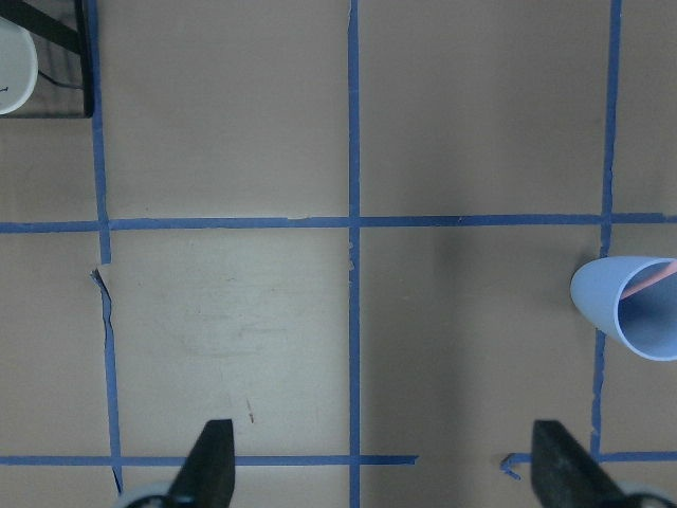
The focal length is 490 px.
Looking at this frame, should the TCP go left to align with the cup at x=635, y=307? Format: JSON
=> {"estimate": false}
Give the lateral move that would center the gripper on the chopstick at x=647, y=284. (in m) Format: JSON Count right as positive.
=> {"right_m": 0.258}
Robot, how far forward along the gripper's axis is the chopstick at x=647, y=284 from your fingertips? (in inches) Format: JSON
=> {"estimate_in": 10.7}
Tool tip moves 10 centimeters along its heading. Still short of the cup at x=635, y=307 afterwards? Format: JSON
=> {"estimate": true}
